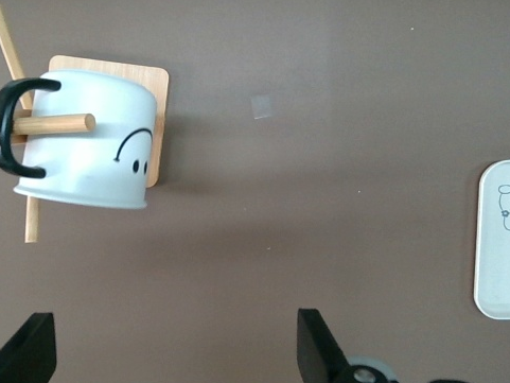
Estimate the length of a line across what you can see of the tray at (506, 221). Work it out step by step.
True size ≈ 21.8 cm
Opposite edges: (506, 160), (506, 319)
Size in pixels = 319 − 160 = 159 px
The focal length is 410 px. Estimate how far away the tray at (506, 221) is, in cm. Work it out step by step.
Distance = focal length × true size / size in pixels = 410 × 21.8 / 159 = 56.2 cm
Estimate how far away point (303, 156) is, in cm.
55.0
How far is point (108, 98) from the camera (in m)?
0.249
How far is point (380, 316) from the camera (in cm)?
57.0
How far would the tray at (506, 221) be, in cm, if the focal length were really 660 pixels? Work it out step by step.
Distance = focal length × true size / size in pixels = 660 × 21.8 / 159 = 90.5 cm
